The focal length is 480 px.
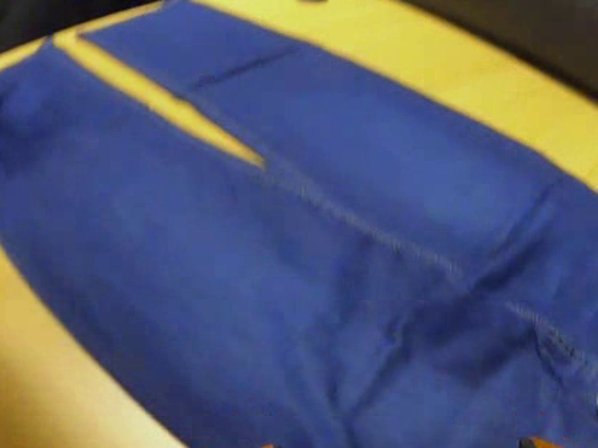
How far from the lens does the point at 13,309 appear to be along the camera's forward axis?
0.28 m

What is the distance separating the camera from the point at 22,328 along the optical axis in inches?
10.60

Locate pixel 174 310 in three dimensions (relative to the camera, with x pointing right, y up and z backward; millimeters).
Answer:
(-77, -57, -280)

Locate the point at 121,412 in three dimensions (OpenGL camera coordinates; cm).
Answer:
(-10.4, -11.2, -23.4)

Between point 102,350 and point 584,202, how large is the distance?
1.371ft

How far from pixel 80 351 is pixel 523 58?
761 mm

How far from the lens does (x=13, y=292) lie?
0.29 m

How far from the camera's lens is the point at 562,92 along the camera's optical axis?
591 millimetres

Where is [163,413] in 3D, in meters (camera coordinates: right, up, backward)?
(-0.078, -0.113, -0.235)

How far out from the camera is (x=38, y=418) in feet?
0.74

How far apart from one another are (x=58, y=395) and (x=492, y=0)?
2.673ft

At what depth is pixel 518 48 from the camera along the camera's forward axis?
68.3cm

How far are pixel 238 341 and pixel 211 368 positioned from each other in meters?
0.03

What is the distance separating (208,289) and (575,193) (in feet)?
1.12

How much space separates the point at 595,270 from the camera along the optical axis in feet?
1.08

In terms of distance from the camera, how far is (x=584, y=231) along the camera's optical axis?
1.186 feet

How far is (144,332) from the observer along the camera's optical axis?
0.27 metres

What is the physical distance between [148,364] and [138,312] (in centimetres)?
3.9
